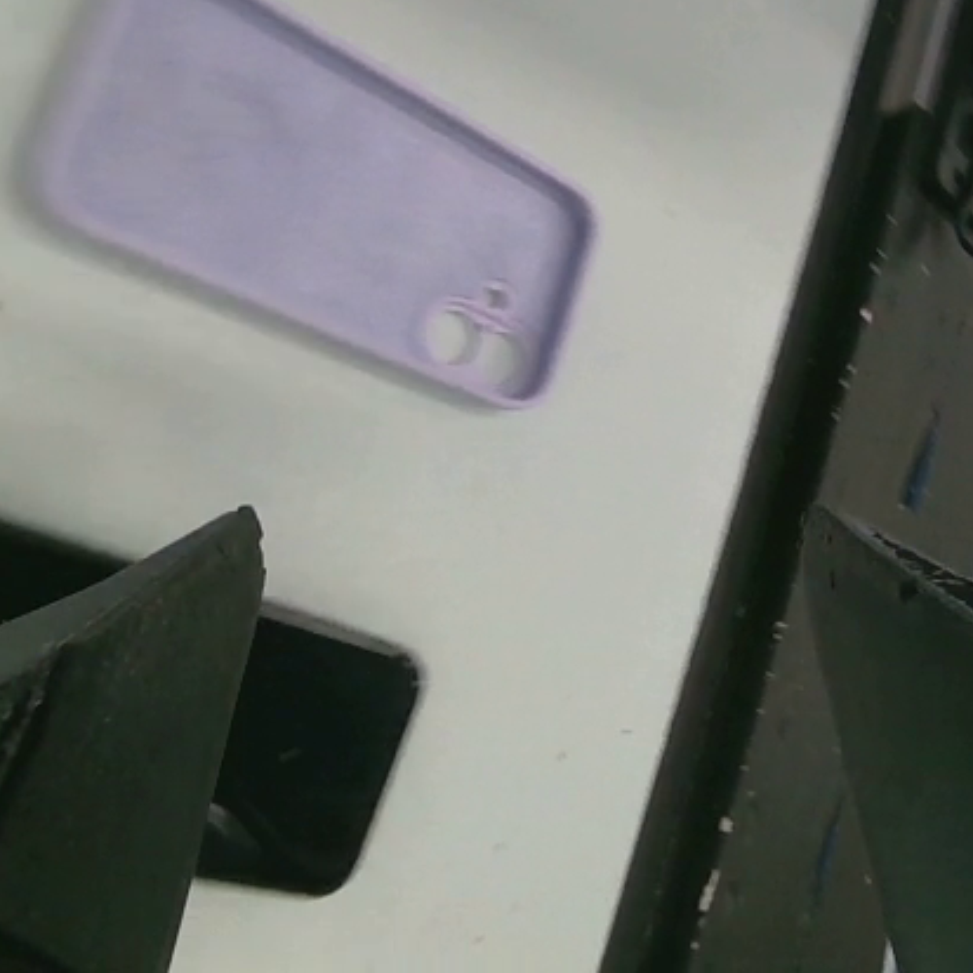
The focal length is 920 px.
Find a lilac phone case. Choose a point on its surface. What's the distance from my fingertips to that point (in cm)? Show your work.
Where the fingertips would meet: at (536, 524), depth ≈ 14.9 cm
Lilac phone case: at (217, 142), depth ≈ 23.6 cm
Ahead = object depth - fingertip depth = 23.6 - 14.9 = 8.7 cm
Right of the fingertips ≈ -8.3 cm
Down from the fingertips ≈ -8.8 cm
Straight-line distance = √(ahead² + right² + down²) = √(8.7² + (-8.3)² + (-8.8)²) = 14.9 cm
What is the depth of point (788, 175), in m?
0.356
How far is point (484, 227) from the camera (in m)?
0.280
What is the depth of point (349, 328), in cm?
25.7
